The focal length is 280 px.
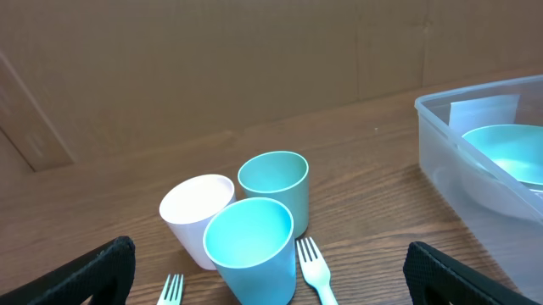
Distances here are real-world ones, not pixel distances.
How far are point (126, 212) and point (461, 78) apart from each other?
28.47 inches

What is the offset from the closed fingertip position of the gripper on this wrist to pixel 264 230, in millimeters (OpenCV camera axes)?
(-7, 41, 171)

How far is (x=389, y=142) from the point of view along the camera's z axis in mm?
451

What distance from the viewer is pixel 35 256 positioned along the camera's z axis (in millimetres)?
374

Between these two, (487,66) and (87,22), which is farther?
(487,66)

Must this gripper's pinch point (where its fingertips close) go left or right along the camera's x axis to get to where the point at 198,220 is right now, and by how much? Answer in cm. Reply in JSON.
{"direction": "left", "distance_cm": 6.6}

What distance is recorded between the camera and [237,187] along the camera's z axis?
42.2 cm

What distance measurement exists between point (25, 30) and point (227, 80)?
0.361 m

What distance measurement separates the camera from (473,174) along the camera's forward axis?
0.247 meters

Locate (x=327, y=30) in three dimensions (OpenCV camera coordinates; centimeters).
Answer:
(10.8, -23.9, 53.4)

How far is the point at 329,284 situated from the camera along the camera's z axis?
0.852ft

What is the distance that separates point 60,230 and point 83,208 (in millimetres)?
49

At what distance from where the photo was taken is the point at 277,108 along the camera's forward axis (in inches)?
23.69

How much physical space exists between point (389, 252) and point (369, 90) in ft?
1.365

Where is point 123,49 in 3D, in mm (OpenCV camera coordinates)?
(-279, -195, 512)

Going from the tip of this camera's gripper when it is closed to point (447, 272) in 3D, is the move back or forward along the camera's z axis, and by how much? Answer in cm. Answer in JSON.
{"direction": "back", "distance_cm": 2.2}

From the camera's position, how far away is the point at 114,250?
8.3 cm

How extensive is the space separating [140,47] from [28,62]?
209 mm

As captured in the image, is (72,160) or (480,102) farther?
(72,160)

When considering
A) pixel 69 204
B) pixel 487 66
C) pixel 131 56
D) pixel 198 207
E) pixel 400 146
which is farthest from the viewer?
pixel 487 66

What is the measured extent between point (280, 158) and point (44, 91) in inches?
20.48

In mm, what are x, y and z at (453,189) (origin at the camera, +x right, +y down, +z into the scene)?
(195, 39, 294)

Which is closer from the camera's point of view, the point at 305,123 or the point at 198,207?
the point at 198,207

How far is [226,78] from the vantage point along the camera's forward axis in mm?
559

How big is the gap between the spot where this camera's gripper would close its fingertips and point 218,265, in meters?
0.125

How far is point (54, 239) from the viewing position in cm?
39.8

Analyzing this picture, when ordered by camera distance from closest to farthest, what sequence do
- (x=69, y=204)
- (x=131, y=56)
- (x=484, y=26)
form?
(x=69, y=204), (x=131, y=56), (x=484, y=26)
